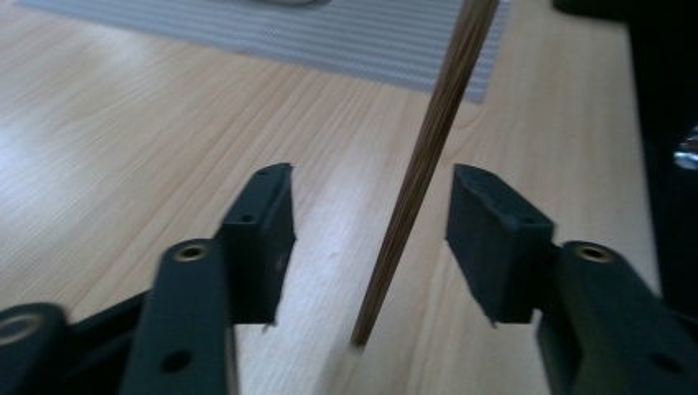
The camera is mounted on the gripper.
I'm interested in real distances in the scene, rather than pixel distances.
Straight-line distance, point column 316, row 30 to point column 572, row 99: 19.5 centimeters.
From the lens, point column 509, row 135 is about 20.9 centimeters away.
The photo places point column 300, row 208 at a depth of 18.3 centimeters.
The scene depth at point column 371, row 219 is 17.7 centimeters.
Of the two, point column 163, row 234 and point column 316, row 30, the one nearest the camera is point column 163, row 234.
